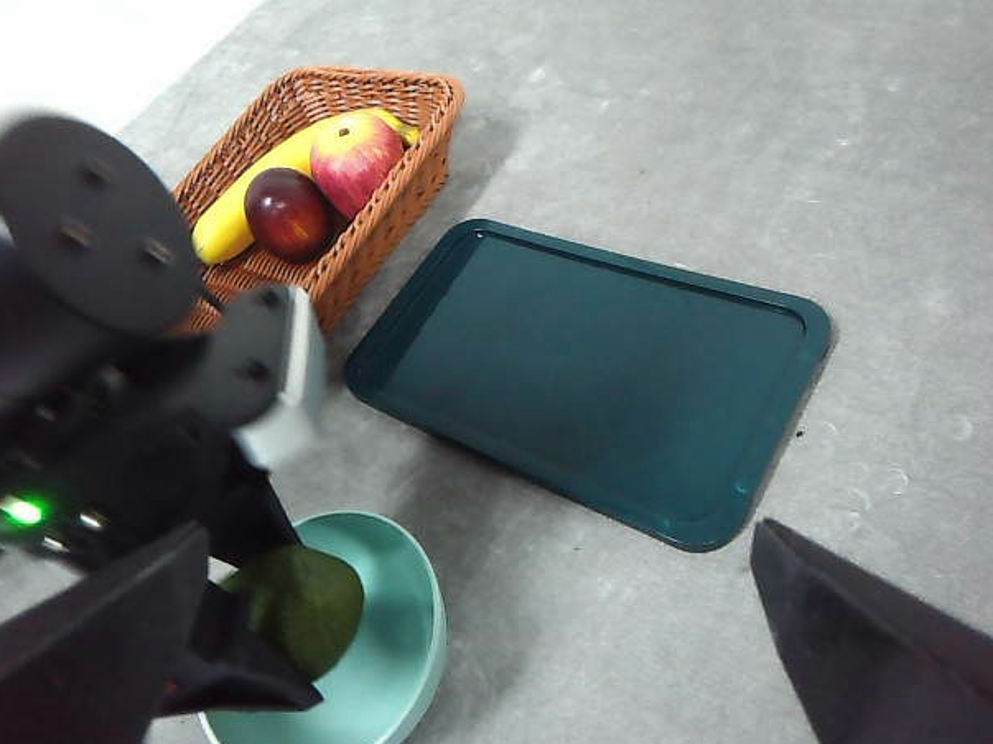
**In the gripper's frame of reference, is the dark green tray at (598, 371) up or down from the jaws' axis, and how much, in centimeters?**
9 cm down

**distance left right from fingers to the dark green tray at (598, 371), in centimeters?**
7 cm right

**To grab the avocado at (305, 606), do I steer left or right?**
Left

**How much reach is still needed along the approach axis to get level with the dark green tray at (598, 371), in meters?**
0.30 m

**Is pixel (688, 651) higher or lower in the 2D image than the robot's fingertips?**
Lower

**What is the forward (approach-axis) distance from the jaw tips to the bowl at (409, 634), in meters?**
0.19 m

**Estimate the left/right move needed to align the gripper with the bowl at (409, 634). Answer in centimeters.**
3 cm left

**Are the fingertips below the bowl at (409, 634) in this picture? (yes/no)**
No

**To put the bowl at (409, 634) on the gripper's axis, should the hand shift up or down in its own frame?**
Down

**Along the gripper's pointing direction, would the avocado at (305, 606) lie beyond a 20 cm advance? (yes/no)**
No

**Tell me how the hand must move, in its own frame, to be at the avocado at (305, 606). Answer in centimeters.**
6 cm left, then 10 cm down, then 11 cm forward

